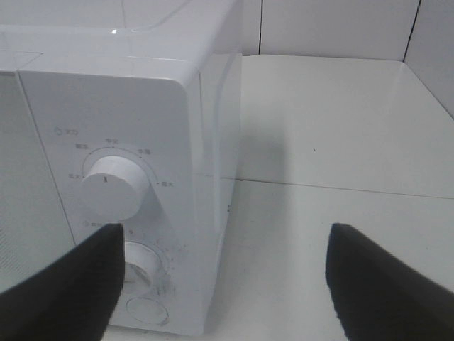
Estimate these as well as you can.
Laterally, the microwave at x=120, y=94 lies away from the gripper tips by 5.6 cm to the left.
Measured along the approach axis, the fingertips are short of the microwave by 9.3 cm.
In the gripper's camera frame, the direction toward the microwave is up.
